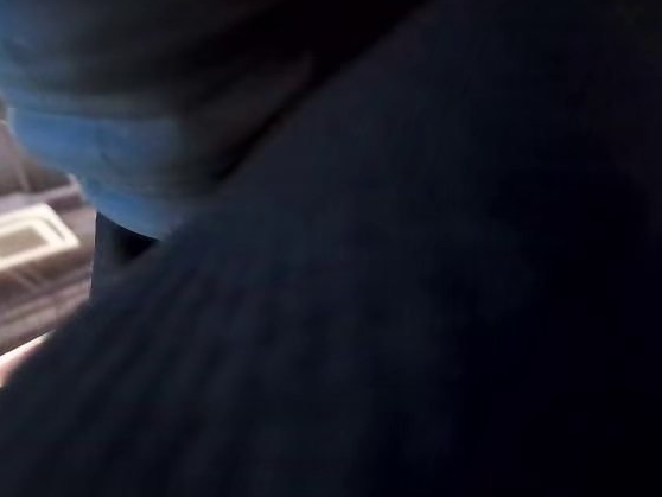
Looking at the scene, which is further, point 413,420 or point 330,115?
point 330,115

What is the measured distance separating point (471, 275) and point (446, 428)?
0.017 meters

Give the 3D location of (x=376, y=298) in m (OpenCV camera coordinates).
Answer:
(0.005, 0.006, 0.045)

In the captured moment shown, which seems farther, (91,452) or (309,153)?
(309,153)

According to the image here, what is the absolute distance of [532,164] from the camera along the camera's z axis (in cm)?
5.2

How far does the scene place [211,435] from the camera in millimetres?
35

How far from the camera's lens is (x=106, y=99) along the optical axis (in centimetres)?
5.7

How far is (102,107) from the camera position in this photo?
5.9 centimetres

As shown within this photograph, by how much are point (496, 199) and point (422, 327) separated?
0.020 metres

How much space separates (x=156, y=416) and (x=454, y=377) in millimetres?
31

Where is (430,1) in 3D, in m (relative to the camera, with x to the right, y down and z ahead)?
(0.018, -0.044, 0.069)

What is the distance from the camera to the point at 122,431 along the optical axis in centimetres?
3.6

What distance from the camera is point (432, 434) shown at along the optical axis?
4.0 centimetres

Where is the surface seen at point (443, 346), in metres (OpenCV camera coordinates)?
(0.012, 0.011, 0.041)

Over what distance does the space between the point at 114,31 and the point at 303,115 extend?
0.093 feet

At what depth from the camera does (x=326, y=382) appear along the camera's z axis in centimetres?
3.8

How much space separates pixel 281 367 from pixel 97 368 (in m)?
0.020

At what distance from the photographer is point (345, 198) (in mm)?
51

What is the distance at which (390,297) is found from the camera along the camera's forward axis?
0.044 m

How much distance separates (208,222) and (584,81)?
63 millimetres
